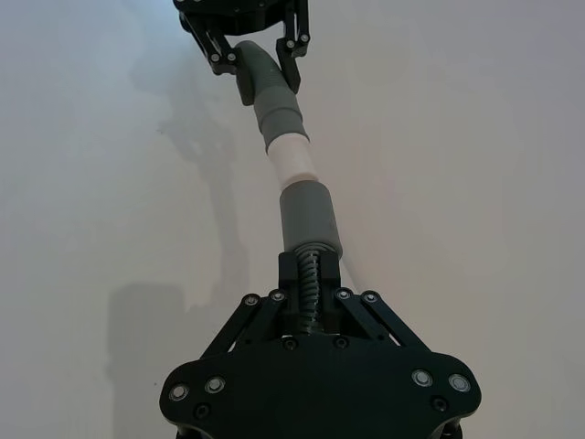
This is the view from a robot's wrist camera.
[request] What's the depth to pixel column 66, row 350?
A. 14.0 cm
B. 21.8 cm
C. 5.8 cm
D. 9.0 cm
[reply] B
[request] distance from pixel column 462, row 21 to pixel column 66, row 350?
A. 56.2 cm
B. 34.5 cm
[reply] A
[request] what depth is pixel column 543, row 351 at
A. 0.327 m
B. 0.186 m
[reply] A
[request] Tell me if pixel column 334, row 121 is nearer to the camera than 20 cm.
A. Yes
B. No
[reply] B
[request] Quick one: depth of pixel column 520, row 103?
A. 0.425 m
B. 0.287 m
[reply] A
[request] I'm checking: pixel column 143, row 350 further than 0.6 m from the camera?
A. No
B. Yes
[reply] A
